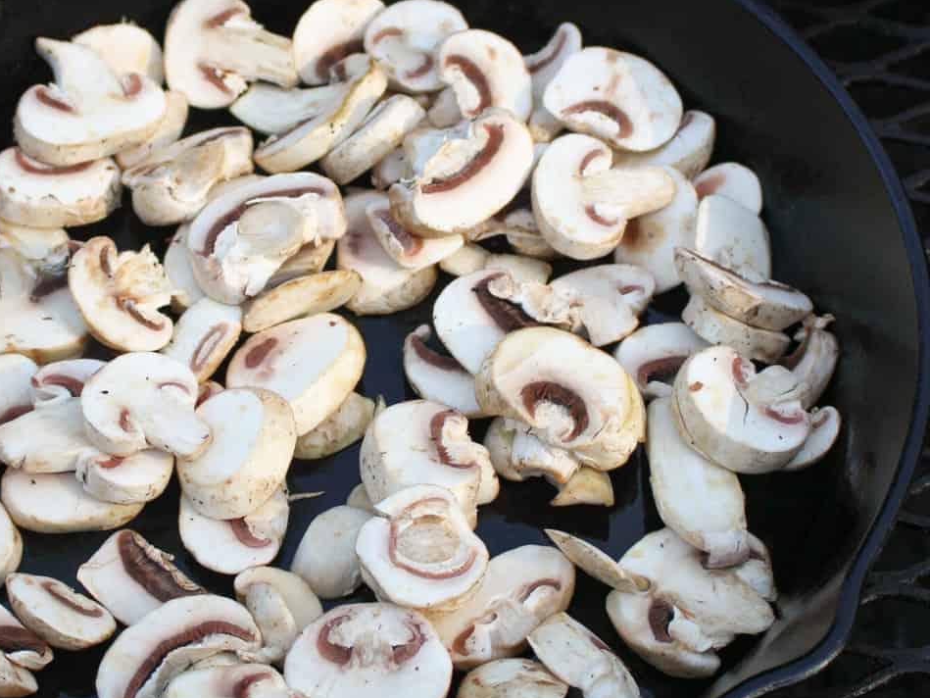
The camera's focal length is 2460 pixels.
What is the distance between the camera and the pile of sliced mushrooms, in cm? A rough figure will do. 76 centimeters
the depth at the mushroom slice at (694,492), in cm? A rough figure will do. 74 centimeters
Depth estimate for the mushroom cap at (565,393), please. Give it in cm. A rough figure will do. 74 centimeters
Let me check the distance from the pile of sliced mushrooms at (292,392) to the mushroom cap at (565,393). Give it in cm. A rough figure will do. 8 centimeters
Depth of the point at (268,8) from the viewer, in cm? A rough figure will do. 87 centimeters
Less than 40 centimeters between the lens and the point at (374,290)? nope
The point at (710,585) — depth, in cm? A rough figure will do. 72 centimeters
